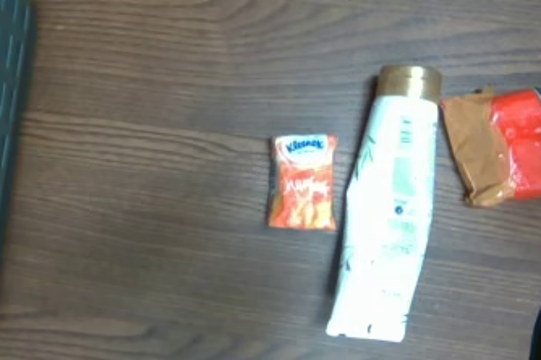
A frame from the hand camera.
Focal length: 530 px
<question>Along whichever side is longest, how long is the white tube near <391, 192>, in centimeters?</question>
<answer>Approximately 20.8 cm</answer>
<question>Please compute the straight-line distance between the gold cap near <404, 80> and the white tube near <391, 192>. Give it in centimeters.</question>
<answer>Approximately 8.8 cm</answer>
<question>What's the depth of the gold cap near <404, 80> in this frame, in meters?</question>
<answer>Approximately 0.411 m</answer>
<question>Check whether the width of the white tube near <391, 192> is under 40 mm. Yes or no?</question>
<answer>No</answer>
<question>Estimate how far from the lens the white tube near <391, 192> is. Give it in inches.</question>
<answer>Approximately 15.6 in</answer>
